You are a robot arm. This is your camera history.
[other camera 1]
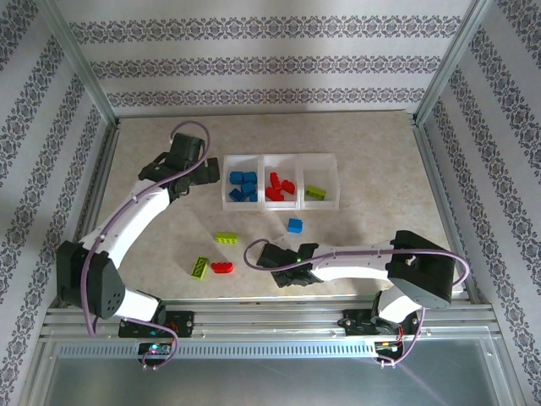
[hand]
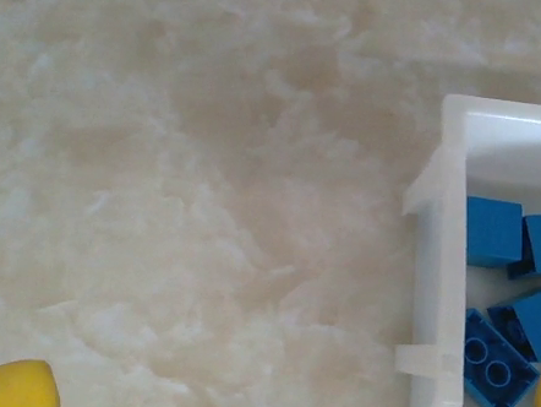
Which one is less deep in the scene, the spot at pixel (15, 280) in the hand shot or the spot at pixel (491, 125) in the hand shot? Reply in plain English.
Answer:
The closer one is the spot at pixel (491, 125) in the hand shot.
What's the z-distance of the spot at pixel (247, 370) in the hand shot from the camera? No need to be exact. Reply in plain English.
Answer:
Looks like 27 cm.
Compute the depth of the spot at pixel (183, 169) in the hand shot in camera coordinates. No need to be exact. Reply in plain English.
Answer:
The depth is 30 cm.
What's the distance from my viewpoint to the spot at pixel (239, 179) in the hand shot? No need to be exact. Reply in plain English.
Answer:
It's roughly 30 cm from the lens.
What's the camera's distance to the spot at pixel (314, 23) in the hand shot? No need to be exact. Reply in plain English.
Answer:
The depth is 33 cm.
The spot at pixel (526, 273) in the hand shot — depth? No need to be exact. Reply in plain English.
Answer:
I'd estimate 26 cm.
